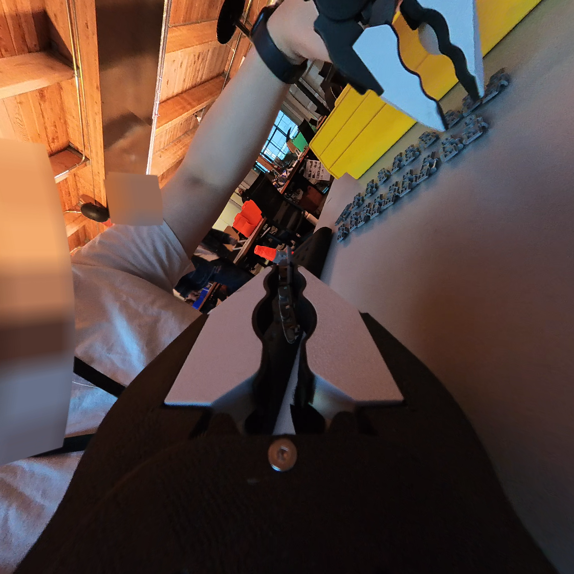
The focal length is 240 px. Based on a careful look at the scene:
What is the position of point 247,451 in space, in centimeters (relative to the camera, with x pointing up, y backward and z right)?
(-3.5, -5.1, -0.8)

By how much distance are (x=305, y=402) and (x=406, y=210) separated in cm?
19.3

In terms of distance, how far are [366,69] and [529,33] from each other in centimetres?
17.3

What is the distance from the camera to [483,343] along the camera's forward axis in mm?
107

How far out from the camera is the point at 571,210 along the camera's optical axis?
0.11 meters

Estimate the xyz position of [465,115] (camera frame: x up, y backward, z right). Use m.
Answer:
(0.163, -0.230, 0.170)

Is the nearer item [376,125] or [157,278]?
[376,125]

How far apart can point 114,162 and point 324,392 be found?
4944mm

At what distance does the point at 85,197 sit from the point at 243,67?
18.182 feet

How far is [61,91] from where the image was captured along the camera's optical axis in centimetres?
294.9

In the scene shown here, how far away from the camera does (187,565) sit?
0.123 ft

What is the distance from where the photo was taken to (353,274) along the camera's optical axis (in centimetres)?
24.4

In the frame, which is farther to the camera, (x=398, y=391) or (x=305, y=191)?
(x=305, y=191)

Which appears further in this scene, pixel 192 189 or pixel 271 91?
pixel 192 189

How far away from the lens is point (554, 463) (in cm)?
7.2

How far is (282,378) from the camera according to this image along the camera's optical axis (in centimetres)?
22.8

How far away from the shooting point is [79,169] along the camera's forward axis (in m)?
3.85
